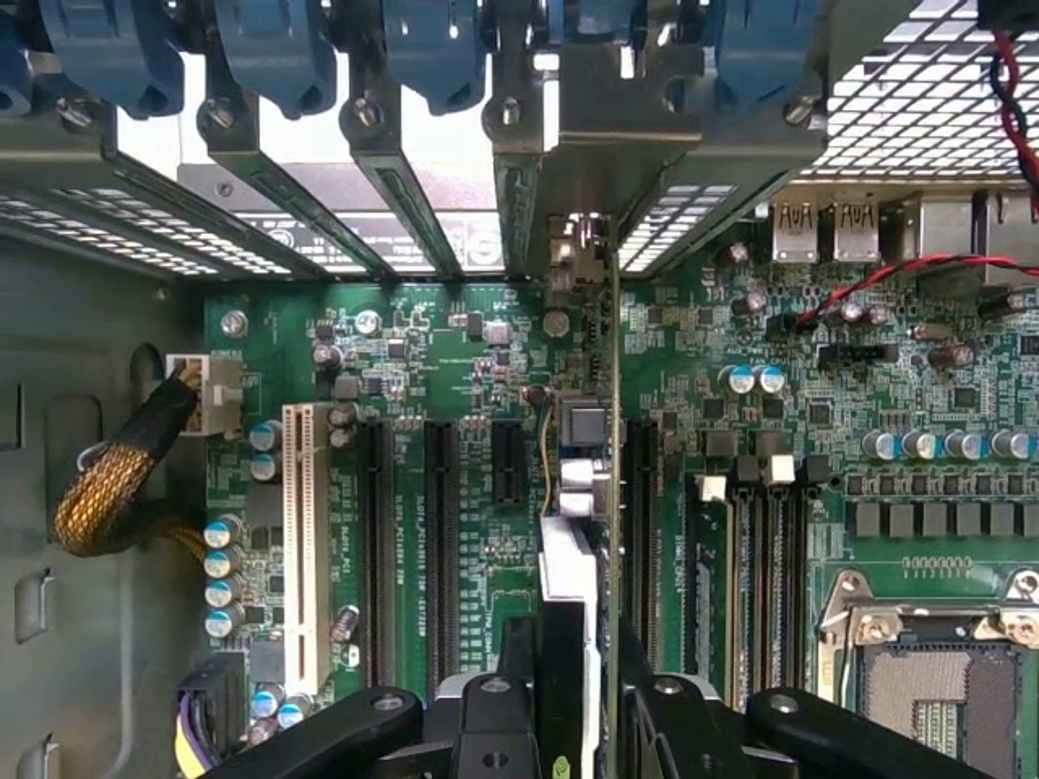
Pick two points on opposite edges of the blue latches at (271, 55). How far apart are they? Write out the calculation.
Real span ≈ 1.3 cm
Edge pixels: (230, 66), (329, 41)
Span in the image = √((329 - 230)² + (66 - 41)²) = 102 px
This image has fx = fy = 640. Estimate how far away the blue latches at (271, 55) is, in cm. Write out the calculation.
Depth = focal length × real span / span in the image = 640 × 1.3 / 102 = 8.2 cm
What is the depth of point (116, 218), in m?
0.122
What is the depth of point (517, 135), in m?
0.090
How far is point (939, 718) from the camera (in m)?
0.200
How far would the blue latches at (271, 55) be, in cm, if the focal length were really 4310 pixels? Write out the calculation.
Depth = focal length × real span / span in the image = 4310 × 1.3 / 102 = 54.9 cm
